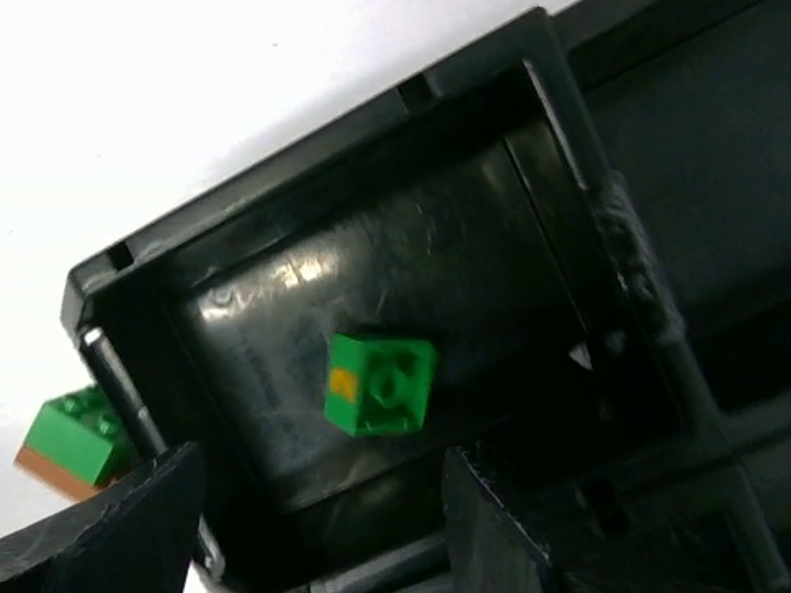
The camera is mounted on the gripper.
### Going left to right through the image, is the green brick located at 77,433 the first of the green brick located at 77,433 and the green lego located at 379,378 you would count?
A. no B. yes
B

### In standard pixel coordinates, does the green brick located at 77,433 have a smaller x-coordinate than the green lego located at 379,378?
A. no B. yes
B

